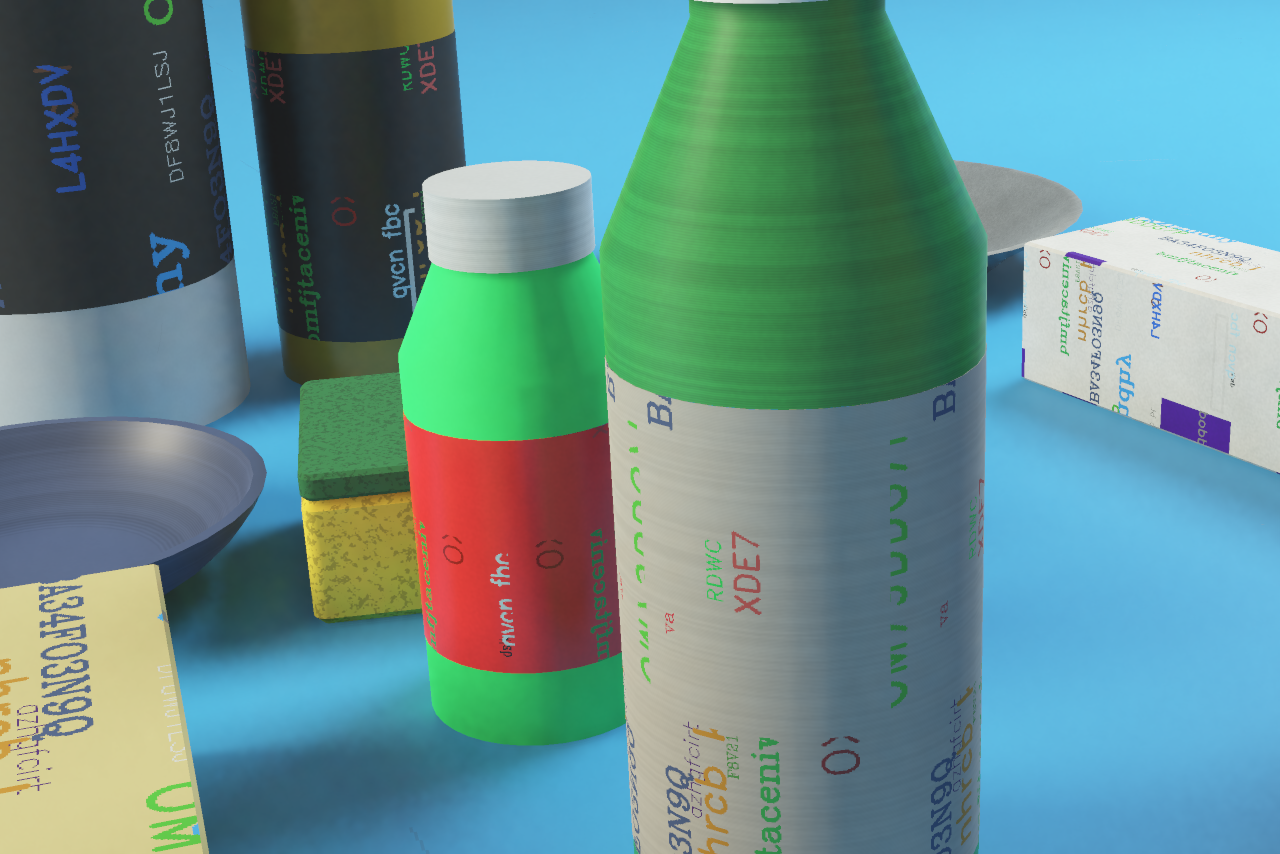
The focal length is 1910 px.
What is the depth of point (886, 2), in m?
1.222
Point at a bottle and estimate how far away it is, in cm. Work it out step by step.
Position in the image: (514, 458)
Endpoints: (490, 163), (523, 745)
Size in the image = √((523 − 490)² + (745 − 163)²) = 583 px
Physical size ≈ 10.7 cm
Distance from the camera = focal length × physical size ÷ size in the image = 1910 × 10.7 ÷ 583 = 35.1 cm
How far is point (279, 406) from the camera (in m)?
0.541
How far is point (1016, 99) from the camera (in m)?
0.904
